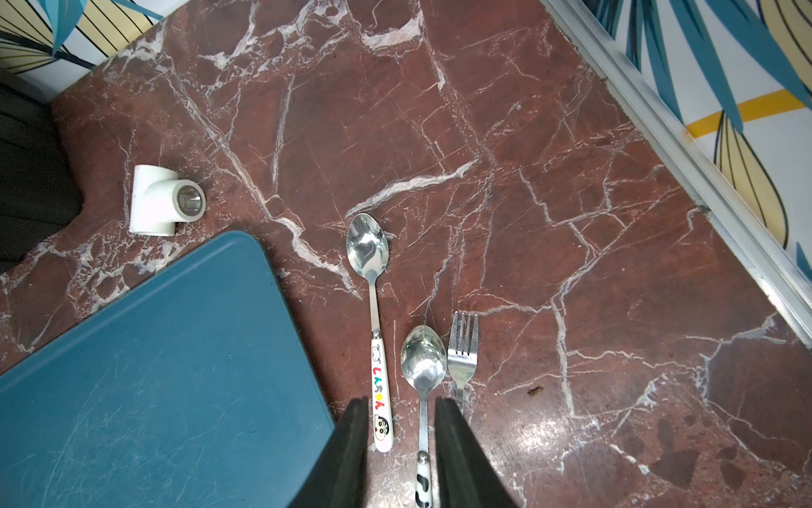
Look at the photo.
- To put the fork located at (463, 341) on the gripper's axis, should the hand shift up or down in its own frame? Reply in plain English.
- The gripper should go down.
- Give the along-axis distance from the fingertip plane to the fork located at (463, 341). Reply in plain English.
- Roughly 11.9 cm.
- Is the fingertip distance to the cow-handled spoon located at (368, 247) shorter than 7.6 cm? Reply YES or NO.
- NO
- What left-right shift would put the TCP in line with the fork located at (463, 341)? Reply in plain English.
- Around 5.1 cm right.
